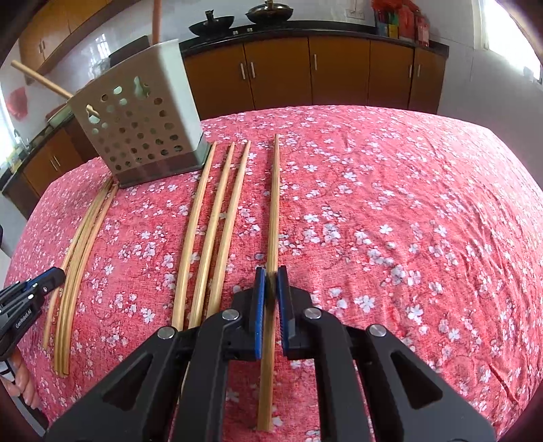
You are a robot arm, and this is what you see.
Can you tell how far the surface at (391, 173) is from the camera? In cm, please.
Maybe 18.0 centimetres.
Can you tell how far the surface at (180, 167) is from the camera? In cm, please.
Maybe 21.1 centimetres.
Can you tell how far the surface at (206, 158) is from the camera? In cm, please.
Maybe 22.1 centimetres.
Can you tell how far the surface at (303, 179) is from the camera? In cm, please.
Maybe 18.4 centimetres.
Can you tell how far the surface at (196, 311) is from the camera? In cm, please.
Maybe 11.4 centimetres.
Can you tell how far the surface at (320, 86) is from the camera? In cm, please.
Maybe 109.4 centimetres.
